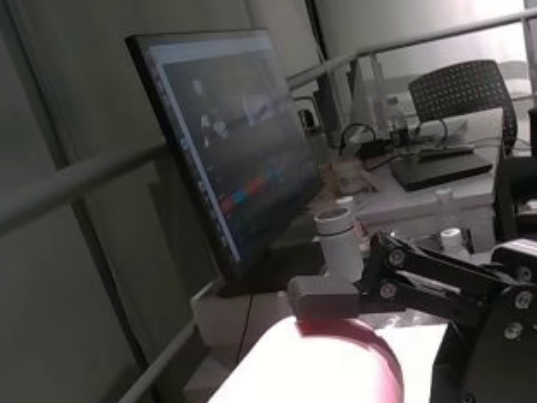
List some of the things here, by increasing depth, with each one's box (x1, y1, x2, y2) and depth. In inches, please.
- white bottle: [439, 227, 472, 262]; 42.4 in
- black computer monitor: [126, 31, 320, 282]; 44.9 in
- white bottle: [313, 207, 363, 282]; 45.0 in
- white desk: [355, 145, 497, 251]; 60.5 in
- black laptop: [391, 153, 492, 191]; 68.9 in

